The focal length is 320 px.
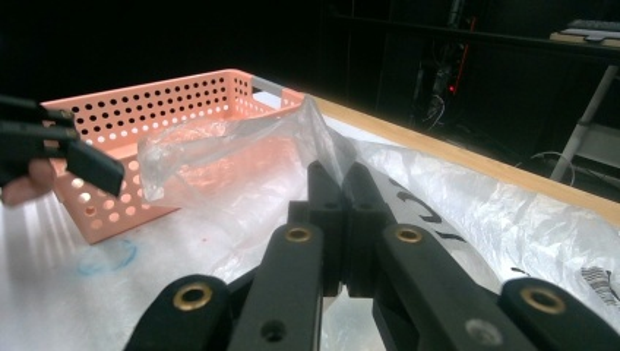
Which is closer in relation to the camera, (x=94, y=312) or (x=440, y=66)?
(x=94, y=312)

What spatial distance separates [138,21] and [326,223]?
3.117ft

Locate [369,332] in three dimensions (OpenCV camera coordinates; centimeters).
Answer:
(4.2, 11.1, 22.4)

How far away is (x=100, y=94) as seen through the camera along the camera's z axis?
430 mm

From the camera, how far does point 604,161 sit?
4.333 ft

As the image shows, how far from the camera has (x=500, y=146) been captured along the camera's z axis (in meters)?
1.691

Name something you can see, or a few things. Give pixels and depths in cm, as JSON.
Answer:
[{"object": "empty pink perforated basket", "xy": [168, 110], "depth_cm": 49.7}]

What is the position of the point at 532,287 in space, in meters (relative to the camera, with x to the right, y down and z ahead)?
(0.041, 0.021, 0.058)

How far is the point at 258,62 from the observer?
119.1 centimetres

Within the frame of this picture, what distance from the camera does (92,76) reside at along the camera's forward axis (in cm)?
77.5

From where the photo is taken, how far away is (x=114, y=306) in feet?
0.804

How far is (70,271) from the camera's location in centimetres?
27.4

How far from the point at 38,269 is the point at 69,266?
0.025 m

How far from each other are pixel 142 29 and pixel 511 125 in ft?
5.517

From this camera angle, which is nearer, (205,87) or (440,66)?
(205,87)

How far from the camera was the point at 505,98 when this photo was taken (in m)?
1.630

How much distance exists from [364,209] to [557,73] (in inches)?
69.08

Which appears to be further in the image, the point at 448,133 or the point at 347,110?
the point at 448,133
